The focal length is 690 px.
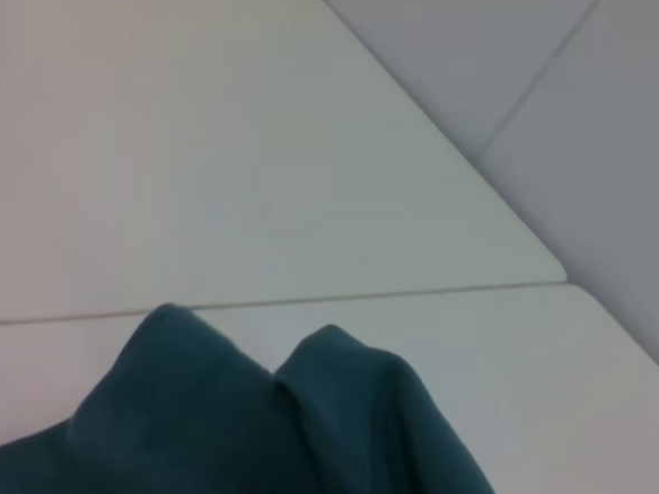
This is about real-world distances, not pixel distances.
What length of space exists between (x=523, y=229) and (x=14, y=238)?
52.9 centimetres

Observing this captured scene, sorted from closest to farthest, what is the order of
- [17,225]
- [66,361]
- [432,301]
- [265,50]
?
1. [66,361]
2. [17,225]
3. [432,301]
4. [265,50]

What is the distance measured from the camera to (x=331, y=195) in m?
0.593

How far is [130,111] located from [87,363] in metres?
0.255

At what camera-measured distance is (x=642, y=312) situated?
68.4 centimetres

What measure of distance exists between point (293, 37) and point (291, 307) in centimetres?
47.6

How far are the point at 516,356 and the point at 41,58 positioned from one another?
43.3cm

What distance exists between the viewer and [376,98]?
32.19 inches

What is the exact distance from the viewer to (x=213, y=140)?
56.5cm

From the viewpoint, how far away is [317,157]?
633 mm

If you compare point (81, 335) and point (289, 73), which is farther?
point (289, 73)

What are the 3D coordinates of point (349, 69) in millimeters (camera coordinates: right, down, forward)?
(24, -217, 845)

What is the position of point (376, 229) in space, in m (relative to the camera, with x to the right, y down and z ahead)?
(0.040, -0.015, 0.587)

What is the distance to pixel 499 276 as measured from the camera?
63.5cm

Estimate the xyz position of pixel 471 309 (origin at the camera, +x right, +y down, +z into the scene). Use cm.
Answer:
(11.6, 5.2, 56.5)

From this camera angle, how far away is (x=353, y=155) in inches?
26.58

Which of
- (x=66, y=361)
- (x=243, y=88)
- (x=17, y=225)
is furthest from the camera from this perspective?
(x=243, y=88)

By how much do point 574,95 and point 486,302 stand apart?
0.915 ft

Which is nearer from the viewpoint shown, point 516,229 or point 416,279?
point 416,279

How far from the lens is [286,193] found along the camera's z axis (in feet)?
1.829

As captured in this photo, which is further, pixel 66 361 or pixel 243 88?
pixel 243 88

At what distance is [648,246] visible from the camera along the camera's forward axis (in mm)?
678

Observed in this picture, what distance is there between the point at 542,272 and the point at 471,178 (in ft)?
0.482
